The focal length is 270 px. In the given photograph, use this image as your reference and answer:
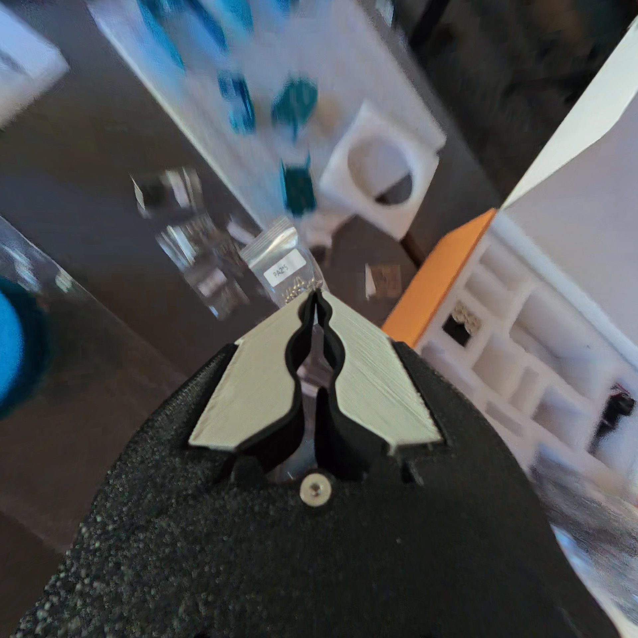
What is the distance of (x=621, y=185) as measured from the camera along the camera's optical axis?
11.80 inches

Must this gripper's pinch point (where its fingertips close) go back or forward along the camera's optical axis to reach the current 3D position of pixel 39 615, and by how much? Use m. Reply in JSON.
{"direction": "back", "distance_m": 0.111}

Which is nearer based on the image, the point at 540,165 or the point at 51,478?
the point at 51,478

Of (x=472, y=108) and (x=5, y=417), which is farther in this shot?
(x=472, y=108)

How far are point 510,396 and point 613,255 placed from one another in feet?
0.66

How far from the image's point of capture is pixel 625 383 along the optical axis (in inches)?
12.87

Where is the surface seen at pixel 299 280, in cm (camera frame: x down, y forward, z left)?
(-2.2, 15.3, 1.1)

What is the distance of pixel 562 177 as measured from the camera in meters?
0.28

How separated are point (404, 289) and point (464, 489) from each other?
11.87 inches

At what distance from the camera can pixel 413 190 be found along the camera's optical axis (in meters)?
0.34

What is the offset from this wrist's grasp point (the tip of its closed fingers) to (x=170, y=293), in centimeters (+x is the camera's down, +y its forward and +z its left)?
(-1.1, 12.2, 15.1)

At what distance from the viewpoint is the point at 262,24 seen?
0.31 metres

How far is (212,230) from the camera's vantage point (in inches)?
11.28

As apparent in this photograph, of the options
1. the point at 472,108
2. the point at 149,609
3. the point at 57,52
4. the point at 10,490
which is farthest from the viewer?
the point at 472,108

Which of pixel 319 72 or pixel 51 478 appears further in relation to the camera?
pixel 319 72

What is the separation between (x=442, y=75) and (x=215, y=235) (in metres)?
1.67

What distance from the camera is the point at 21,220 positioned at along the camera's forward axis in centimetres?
24.8

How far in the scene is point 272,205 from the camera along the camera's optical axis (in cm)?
30.3

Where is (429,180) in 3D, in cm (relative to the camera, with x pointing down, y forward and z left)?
(-17.5, 33.8, -13.9)

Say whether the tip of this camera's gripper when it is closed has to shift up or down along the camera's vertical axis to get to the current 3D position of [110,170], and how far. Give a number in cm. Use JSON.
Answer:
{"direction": "up", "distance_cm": 13.4}

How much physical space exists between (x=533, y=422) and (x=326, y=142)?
0.39 metres

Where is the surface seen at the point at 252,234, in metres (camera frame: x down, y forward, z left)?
(-0.094, 0.297, 0.074)

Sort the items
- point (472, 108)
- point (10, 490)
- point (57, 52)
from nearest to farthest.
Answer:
point (10, 490), point (57, 52), point (472, 108)

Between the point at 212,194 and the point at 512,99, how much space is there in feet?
6.20

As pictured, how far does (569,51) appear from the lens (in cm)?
139.2

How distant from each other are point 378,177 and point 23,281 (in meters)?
0.39

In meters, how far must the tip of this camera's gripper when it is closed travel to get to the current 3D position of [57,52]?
0.37
